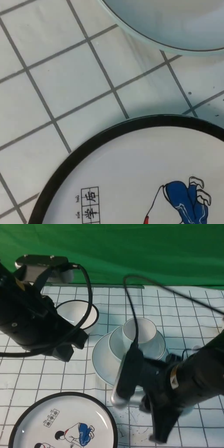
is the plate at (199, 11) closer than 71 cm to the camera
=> yes
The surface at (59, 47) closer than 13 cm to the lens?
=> no
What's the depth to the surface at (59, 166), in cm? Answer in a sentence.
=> Along the camera's viewing axis, the surface at (59, 166) is 25.5 cm out.
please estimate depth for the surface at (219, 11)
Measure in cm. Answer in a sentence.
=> The surface at (219, 11) sits 29.2 cm from the camera.
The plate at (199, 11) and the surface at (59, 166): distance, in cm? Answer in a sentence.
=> The distance of the plate at (199, 11) from the surface at (59, 166) is about 15.1 cm.
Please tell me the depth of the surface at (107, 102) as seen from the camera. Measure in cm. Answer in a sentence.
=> The estimated depth of the surface at (107, 102) from the camera is 28.1 cm.
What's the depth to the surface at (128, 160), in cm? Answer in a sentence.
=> The camera is separated from the surface at (128, 160) by 27.7 cm.
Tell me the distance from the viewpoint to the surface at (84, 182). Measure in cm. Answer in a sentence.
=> Judging by eye, the surface at (84, 182) is 27.0 cm from the camera.
